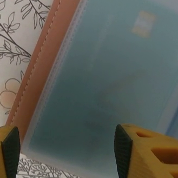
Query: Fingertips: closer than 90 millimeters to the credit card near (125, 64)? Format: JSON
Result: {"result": true}
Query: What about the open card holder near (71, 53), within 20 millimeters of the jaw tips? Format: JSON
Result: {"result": false}
